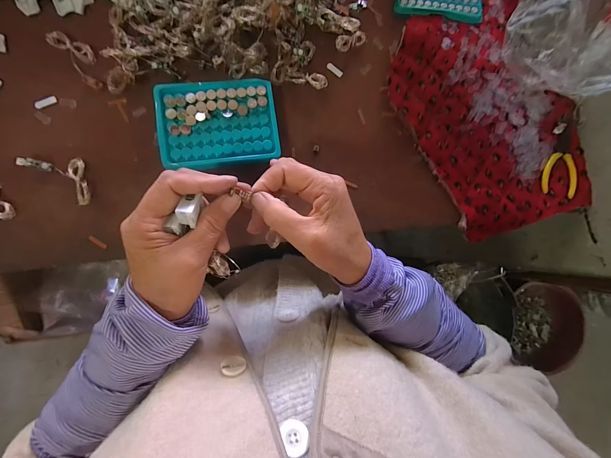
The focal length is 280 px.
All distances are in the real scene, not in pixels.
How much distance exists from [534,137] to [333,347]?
0.415 meters

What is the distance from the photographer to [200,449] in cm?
19.5

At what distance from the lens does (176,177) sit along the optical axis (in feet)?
0.698

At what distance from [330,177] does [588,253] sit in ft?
1.543

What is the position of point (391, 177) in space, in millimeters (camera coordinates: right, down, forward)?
(118, -71, 391)

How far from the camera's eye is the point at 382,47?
15.50 inches

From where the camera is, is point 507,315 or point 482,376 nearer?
point 482,376

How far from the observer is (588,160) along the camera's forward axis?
0.422 metres

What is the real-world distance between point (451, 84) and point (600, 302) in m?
1.425

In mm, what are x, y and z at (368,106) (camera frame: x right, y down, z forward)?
(85, -166, 386)

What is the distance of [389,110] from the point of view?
0.387 meters

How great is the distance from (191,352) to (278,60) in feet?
1.181

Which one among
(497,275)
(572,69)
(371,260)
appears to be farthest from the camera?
(497,275)

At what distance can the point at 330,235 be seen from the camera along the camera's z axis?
232 mm

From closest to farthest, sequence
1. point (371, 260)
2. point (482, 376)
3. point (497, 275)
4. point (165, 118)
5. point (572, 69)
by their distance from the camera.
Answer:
point (371, 260) → point (482, 376) → point (165, 118) → point (572, 69) → point (497, 275)

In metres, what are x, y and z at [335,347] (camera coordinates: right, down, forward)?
(0.028, 0.110, 0.265)

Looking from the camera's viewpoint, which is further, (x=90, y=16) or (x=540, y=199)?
(x=540, y=199)

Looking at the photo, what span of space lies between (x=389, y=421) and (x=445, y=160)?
1.066 feet

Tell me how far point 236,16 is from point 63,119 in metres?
0.241

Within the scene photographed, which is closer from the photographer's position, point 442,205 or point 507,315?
point 442,205

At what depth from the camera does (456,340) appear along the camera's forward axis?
30.2cm

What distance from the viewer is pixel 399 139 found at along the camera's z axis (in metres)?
0.389

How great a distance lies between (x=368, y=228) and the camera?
1.246ft
